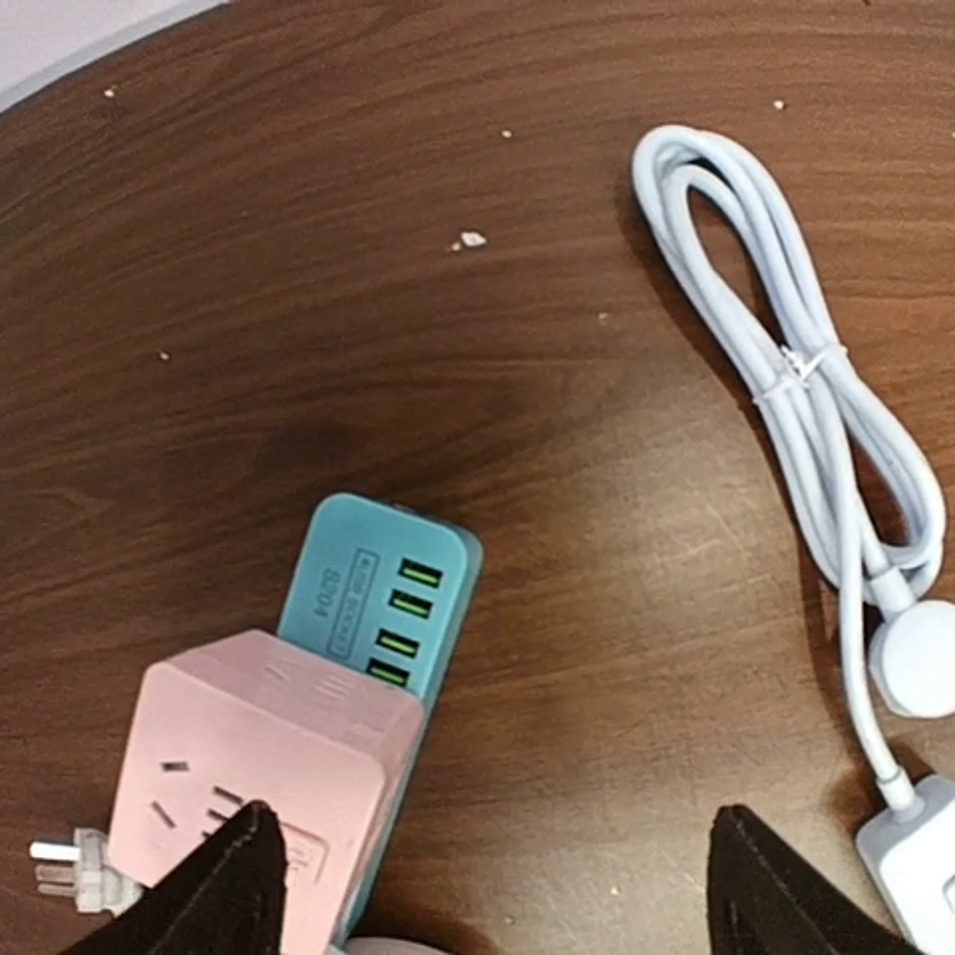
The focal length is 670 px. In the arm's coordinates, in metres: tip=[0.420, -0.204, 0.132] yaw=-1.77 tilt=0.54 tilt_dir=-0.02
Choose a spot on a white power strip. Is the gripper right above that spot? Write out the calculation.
White power strip: at (938, 866)
Where the gripper would land: (535, 696)
Error right in the image: about 0.140 m
Error up in the image: about -0.063 m
Image right, in the arm's axes = (cos(yaw), sin(yaw)) = (cos(-1.77), sin(-1.77)) = (-0.198, -0.980)
Image up, in the arm's axes = (-sin(yaw), cos(yaw)) = (0.980, -0.198)
Move = error right * image right + error up * image up = 0.140 * (-0.198, -0.980) + (-0.063) * (0.980, -0.198) = (-0.089, -0.125) m
New position = tip + move = (0.420, -0.204) + (-0.089, -0.125) = (0.331, -0.329) m
Length of the move = sqrt((-0.089)^2 + (-0.125)^2) = 0.153 m
Lined up (within 0.02 m)? 0.153 >= 0.02, so no
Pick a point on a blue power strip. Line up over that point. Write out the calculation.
Blue power strip: at (384, 575)
Where the gripper would land: (535, 696)
Error right in the image: about -0.043 m
Error up in the image: about 0.040 m
Image right, in the arm's axes = (cos(yaw), sin(yaw)) = (cos(-1.77), sin(-1.77)) = (-0.198, -0.980)
Image up, in the arm's axes = (-sin(yaw), cos(yaw)) = (0.980, -0.198)
Move = error right * image right + error up * image up = -0.043 * (-0.198, -0.980) + 0.040 * (0.980, -0.198) = (0.048, 0.034) m
New position = tip + move = (0.420, -0.204) + (0.048, 0.034) = (0.468, -0.170) m
Length of the move = sqrt(0.048^2 + 0.034^2) = 0.059 m
Lined up before moving (within 0.02 m)? 0.059 >= 0.02, so no
